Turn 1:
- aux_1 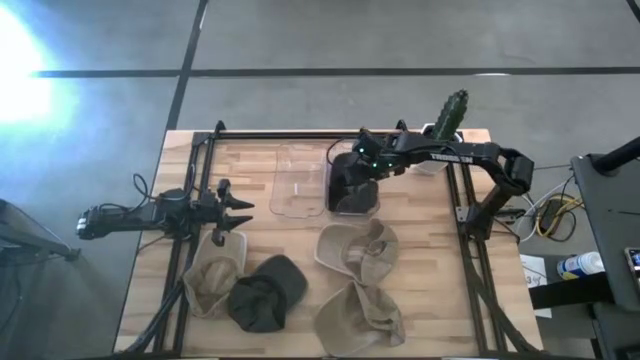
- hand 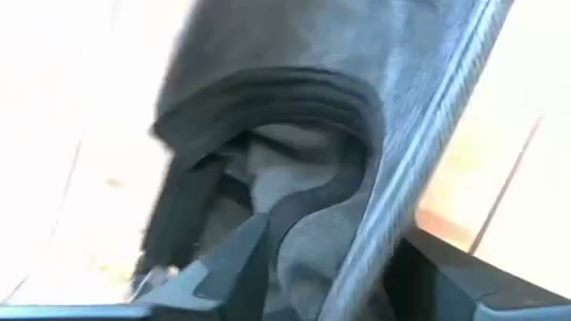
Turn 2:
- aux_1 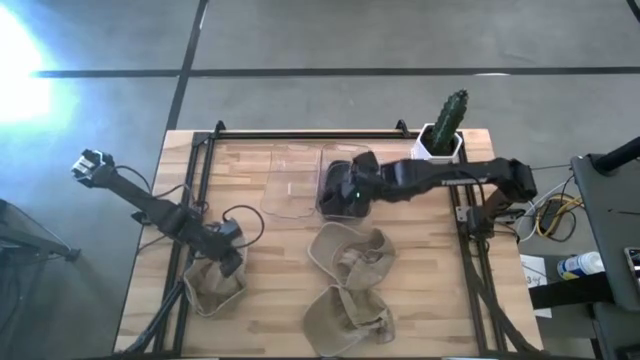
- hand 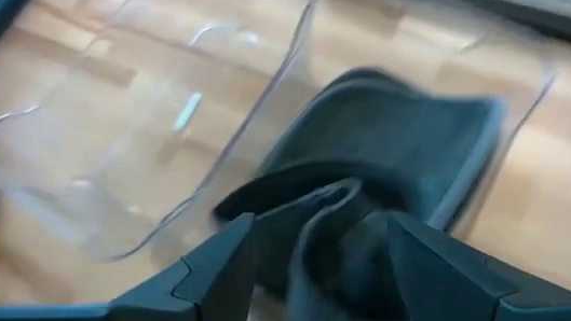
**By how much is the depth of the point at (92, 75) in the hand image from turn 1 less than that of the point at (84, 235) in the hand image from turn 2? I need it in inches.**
3.2 in

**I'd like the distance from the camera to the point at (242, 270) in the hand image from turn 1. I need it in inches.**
Approximately 2.7 in

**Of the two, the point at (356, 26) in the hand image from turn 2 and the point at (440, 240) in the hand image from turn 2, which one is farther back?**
The point at (356, 26) in the hand image from turn 2

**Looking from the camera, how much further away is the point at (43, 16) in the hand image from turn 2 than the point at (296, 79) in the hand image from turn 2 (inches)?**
Approximately 3.6 in

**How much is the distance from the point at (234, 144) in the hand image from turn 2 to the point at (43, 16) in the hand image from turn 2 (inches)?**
Approximately 12.7 in

